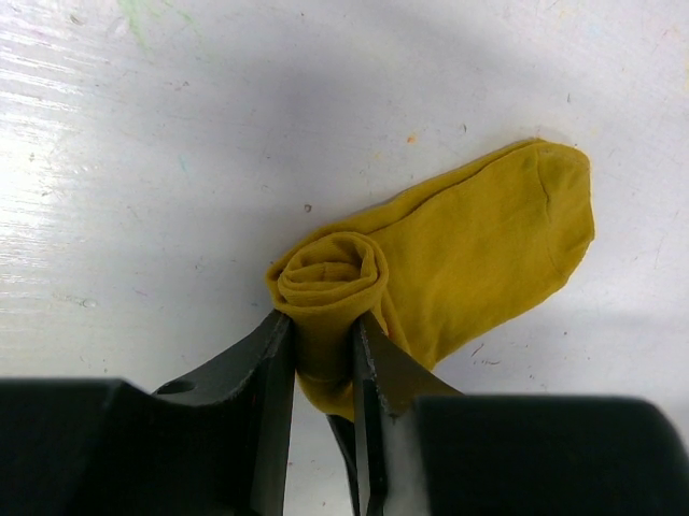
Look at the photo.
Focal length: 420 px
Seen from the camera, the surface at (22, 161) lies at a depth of 10.7 cm.
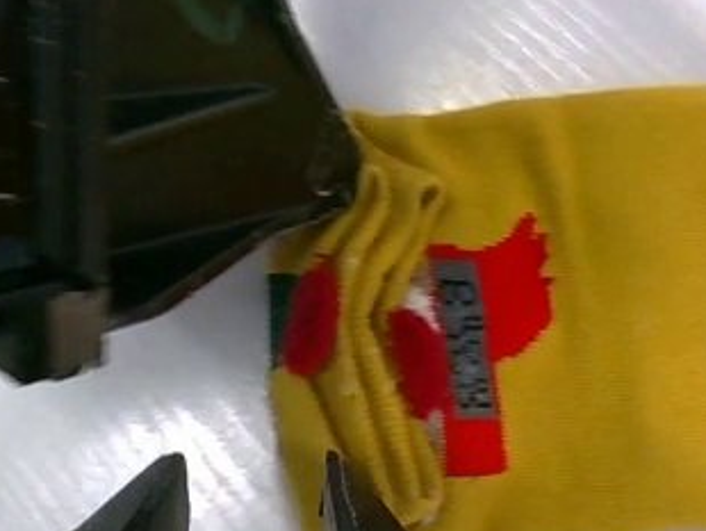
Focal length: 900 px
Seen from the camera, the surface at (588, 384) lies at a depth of 16.1 cm.
